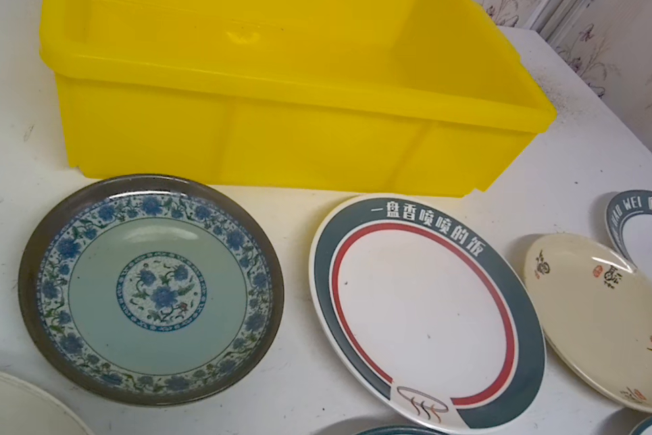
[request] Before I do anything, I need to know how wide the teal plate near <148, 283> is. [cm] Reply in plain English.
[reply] Close to 14.8 centimetres.
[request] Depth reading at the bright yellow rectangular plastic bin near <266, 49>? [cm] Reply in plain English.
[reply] That's 45.6 centimetres.
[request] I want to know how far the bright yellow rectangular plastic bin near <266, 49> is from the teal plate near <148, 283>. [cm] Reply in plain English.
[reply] About 28.6 centimetres, straight-line.
